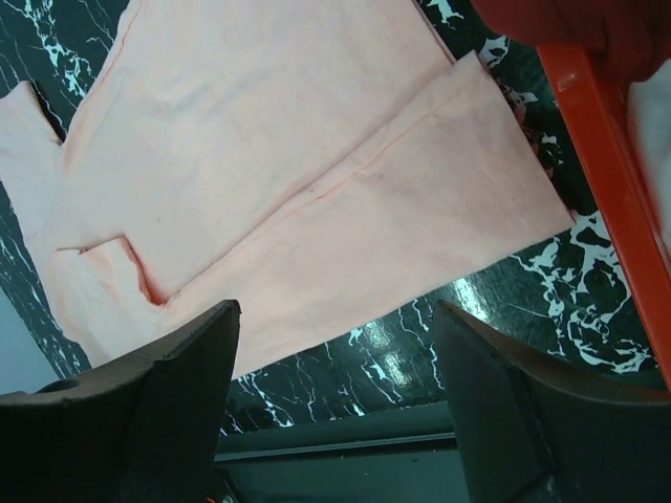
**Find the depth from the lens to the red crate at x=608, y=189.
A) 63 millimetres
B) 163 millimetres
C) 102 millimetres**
B

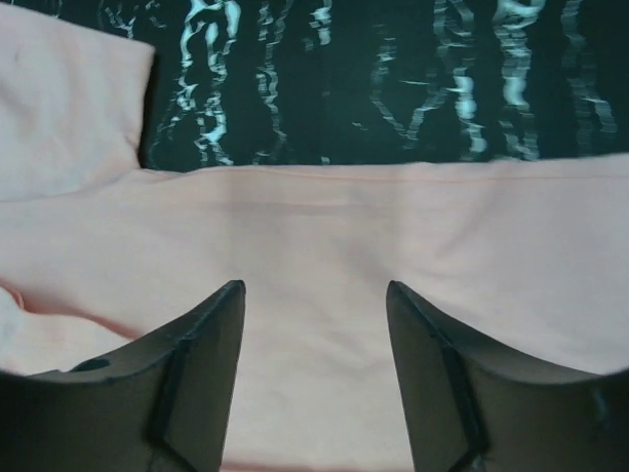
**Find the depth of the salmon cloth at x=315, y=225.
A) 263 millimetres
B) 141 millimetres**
A

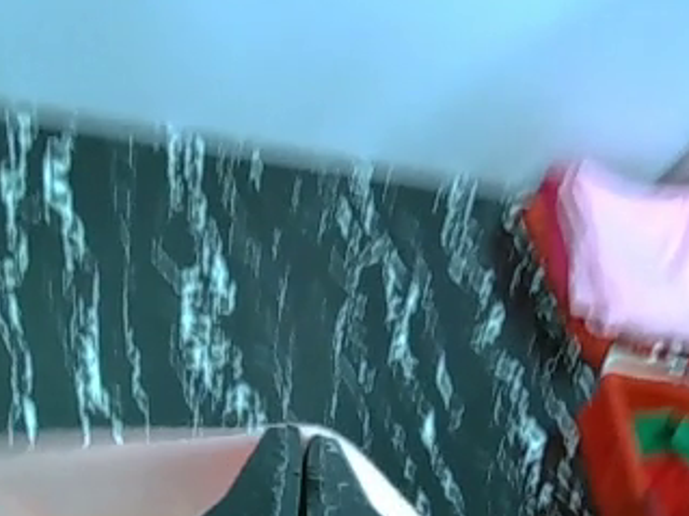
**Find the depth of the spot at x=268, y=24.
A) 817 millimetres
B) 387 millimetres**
A

